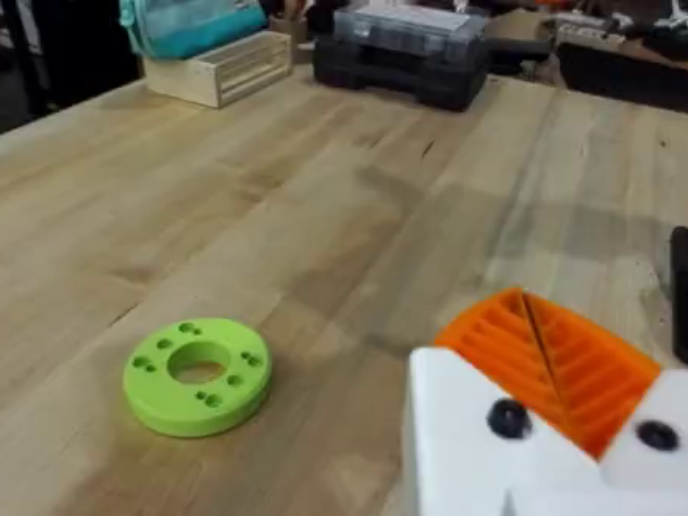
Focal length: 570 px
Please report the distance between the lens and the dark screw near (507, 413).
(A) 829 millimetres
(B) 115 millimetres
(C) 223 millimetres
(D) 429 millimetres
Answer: B
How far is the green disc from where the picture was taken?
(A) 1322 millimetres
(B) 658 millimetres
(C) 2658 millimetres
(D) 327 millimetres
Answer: D
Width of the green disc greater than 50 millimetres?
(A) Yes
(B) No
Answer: A
